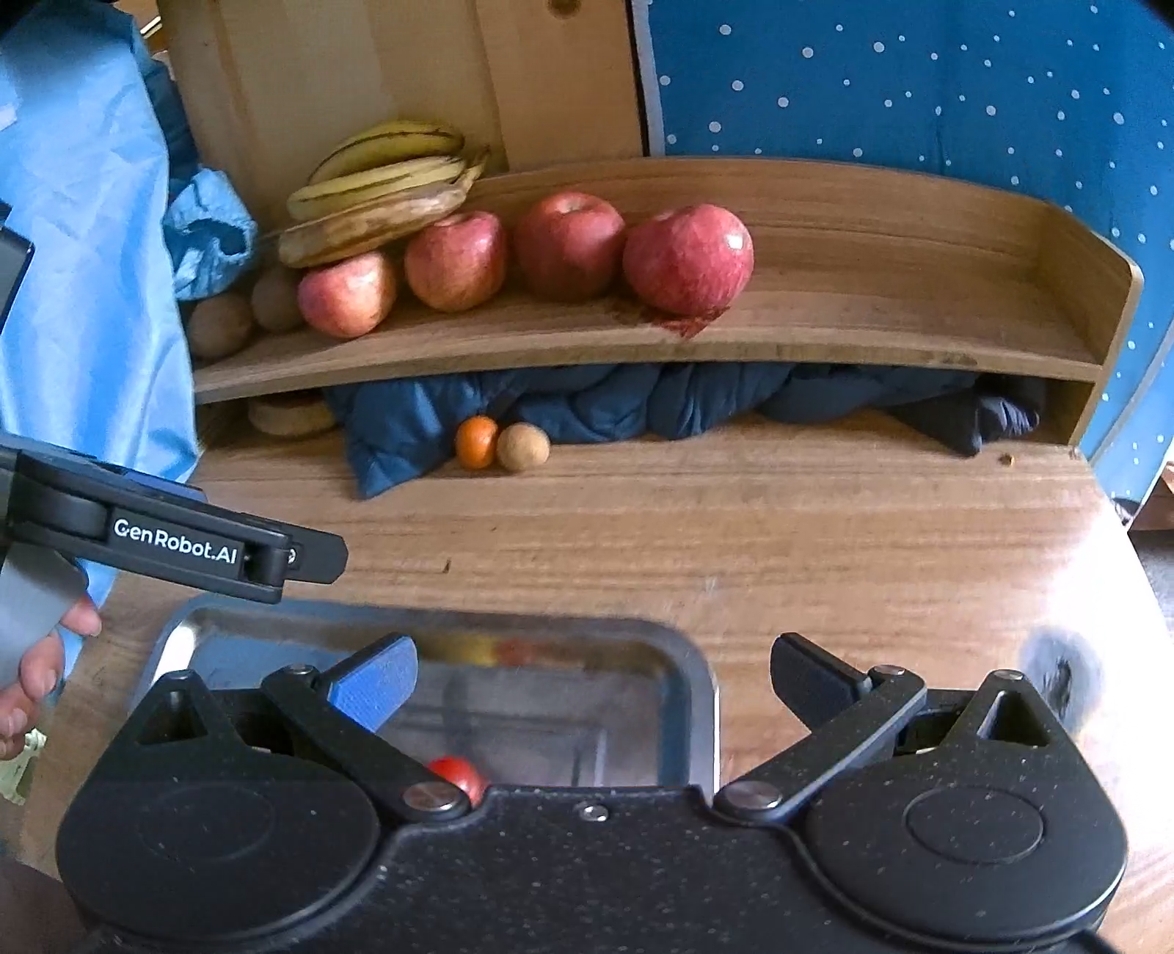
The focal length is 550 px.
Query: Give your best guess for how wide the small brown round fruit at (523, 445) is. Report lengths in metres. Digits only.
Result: 0.029
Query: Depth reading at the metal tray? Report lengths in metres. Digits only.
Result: 0.216
